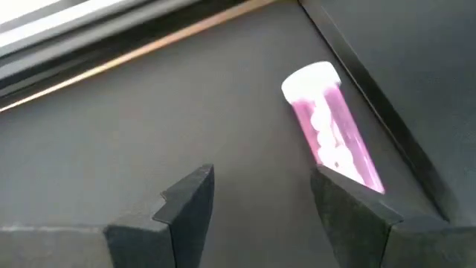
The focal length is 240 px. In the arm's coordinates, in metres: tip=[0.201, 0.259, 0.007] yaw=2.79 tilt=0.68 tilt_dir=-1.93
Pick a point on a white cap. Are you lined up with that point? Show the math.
White cap: at (311, 80)
Spot straight below the gripper: (260, 181)
Offset right in the image ~ 0.025 m
Offset up in the image ~ 0.047 m
Image right, in the arm's axes = (cos(yaw), sin(yaw)) = (cos(2.79), sin(2.79)) = (-0.939, 0.344)
Image up, in the arm's axes = (-sin(yaw), cos(yaw)) = (-0.344, -0.939)
Move = offset right * image right + offset up * image up = 0.025 * (-0.939, 0.344) + 0.047 * (-0.344, -0.939) = (-0.040, -0.036) m
Target = tip + move = (0.201, 0.259) + (-0.040, -0.036) = (0.161, 0.223) m
Length of the move = sqrt((-0.040)**2 + (-0.036)**2) = 0.054 m
Lined up (within 0.02 m)? 0.054 >= 0.02, so no
